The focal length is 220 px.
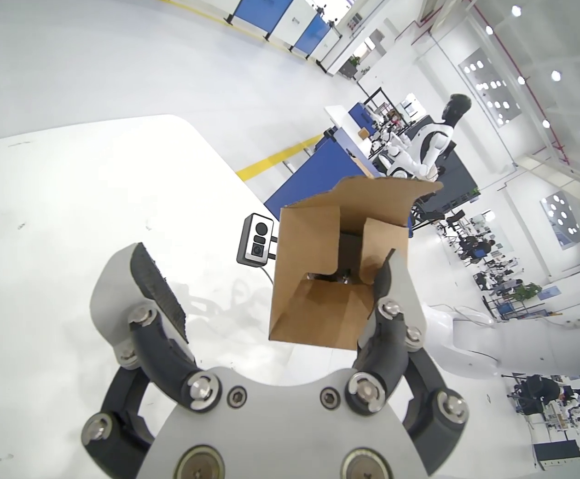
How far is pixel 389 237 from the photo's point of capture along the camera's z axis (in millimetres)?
142

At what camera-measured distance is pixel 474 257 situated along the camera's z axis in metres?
5.59

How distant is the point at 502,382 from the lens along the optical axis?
4145mm

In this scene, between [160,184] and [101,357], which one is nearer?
[101,357]

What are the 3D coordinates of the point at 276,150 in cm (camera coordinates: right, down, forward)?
(-14.1, -95.1, 237.2)

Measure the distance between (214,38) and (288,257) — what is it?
12.586ft

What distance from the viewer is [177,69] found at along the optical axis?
1889 mm

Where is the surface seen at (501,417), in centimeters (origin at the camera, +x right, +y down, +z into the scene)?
(368.3, 306.5, 338.6)

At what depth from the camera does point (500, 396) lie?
3.75m

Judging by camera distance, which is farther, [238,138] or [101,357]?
[238,138]

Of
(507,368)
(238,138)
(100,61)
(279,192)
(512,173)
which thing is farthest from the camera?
(512,173)

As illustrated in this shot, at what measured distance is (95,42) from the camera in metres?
1.40

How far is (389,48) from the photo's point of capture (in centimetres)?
546.2

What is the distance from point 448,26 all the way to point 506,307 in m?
6.87

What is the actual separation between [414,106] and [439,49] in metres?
1.36

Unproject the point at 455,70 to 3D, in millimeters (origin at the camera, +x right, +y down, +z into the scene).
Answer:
(3962, -4054, 5086)

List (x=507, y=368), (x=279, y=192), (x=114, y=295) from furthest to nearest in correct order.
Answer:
1. (x=279, y=192)
2. (x=507, y=368)
3. (x=114, y=295)

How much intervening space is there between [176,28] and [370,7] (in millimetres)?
4768

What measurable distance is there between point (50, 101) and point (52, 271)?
1.45 metres

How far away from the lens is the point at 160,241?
1.218 feet

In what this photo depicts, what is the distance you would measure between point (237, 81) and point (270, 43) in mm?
2687

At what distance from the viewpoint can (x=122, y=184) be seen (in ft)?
1.22

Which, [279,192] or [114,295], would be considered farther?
[279,192]
